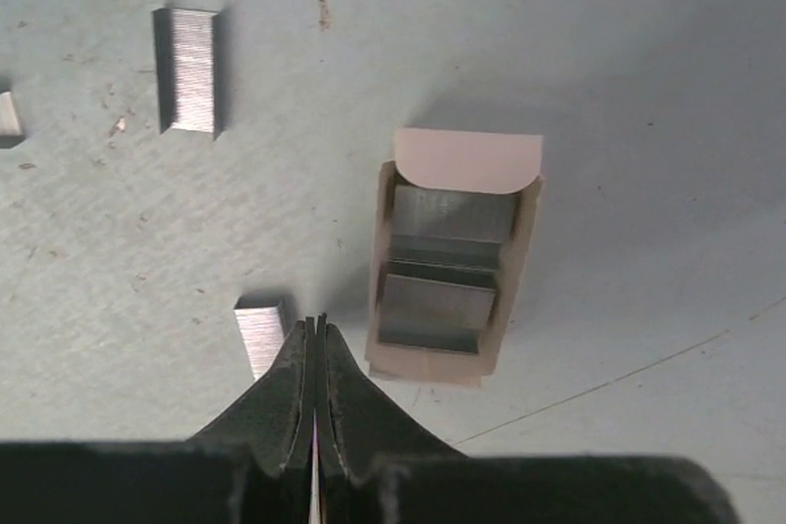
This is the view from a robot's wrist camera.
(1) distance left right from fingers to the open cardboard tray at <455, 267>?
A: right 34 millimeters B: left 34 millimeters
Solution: A
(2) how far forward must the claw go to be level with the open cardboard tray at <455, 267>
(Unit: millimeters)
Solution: 6 millimeters.
